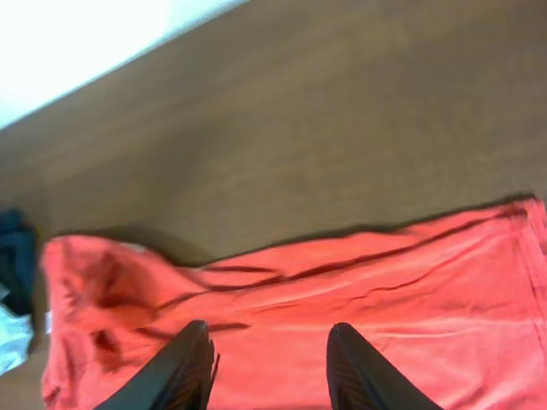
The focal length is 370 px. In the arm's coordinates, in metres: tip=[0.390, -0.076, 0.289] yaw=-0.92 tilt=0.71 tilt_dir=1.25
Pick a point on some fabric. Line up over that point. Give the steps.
Fabric: at (447, 288)
Going straight down, the gripper lands at: (402, 280)
Gap right in the image: about 0.038 m
Gap up in the image: about -0.006 m
Image right, in the arm's axes = (cos(yaw), sin(yaw)) = (cos(-0.92), sin(-0.92)) = (0.606, -0.796)
Image up, in the arm's axes = (-sin(yaw), cos(yaw)) = (0.796, 0.606)
Move = gap right * image right + gap up * image up = 0.038 * (0.606, -0.796) + (-0.006) * (0.796, 0.606) = (0.018, -0.034) m
New position = tip + move = (0.390, -0.076) + (0.018, -0.034) = (0.408, -0.110) m
Length of the move = sqrt(0.018^2 + (-0.034)^2) = 0.038 m
Already lined up (within 0.02 m)? 0.038 >= 0.02, so no
